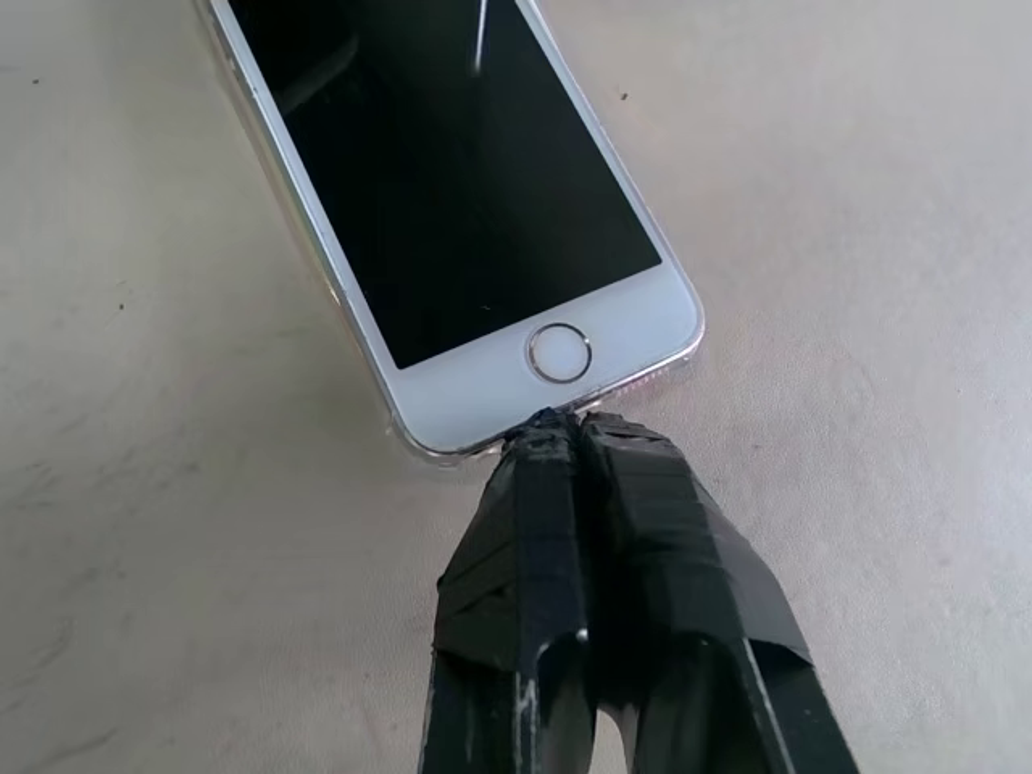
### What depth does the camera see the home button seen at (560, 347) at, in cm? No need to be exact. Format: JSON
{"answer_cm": 11}

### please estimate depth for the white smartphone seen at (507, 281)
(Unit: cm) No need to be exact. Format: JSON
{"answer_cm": 11}

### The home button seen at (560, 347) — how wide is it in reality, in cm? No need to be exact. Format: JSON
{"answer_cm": 1}

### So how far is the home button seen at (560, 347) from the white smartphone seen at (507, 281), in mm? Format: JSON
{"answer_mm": 15}

